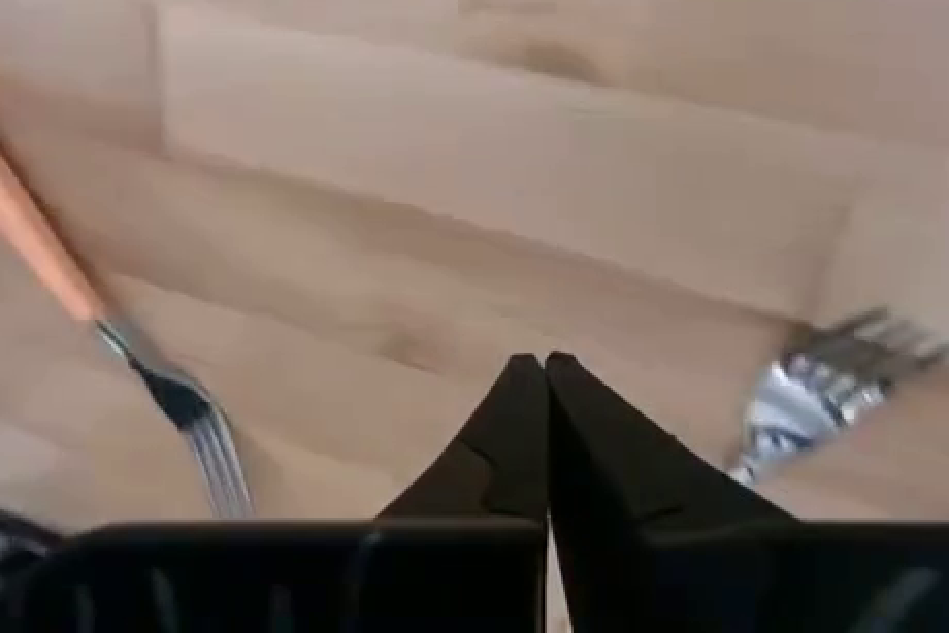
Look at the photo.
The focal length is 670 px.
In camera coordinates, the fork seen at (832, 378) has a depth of 16 centimetres.
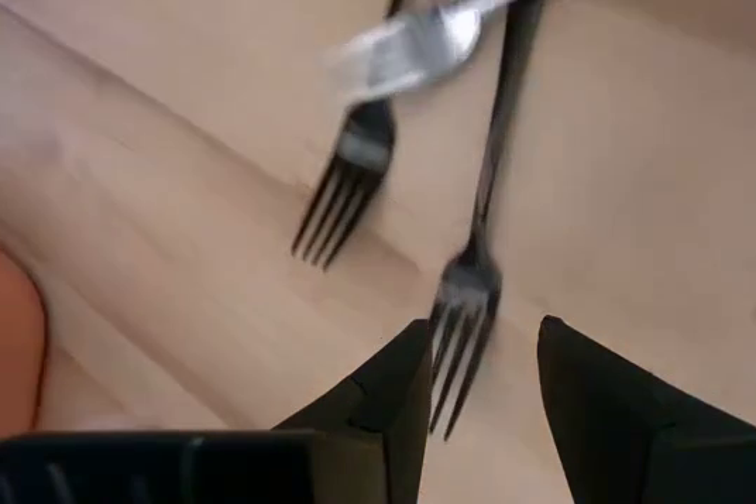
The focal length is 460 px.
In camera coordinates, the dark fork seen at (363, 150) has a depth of 19 centimetres.
